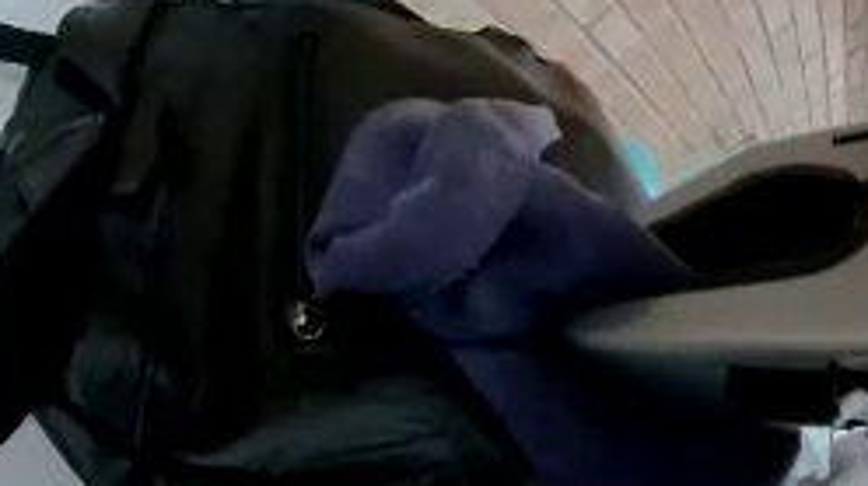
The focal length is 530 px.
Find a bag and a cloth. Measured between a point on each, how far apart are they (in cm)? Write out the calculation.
Bag: pixel (138, 309), depth ≈ 13.6 cm
Cloth: pixel (449, 215), depth ≈ 12.8 cm
Offset across the image ≈ 9.3 cm
Depth offset = 13.6 - 12.8 = 0.8 cm
Total distance = √(offset across the image² + depth offset²) = √(9.3² + 0.8²) = 9.3 cm
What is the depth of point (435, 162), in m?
0.133
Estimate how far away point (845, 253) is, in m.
0.108
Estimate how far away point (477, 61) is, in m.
0.275
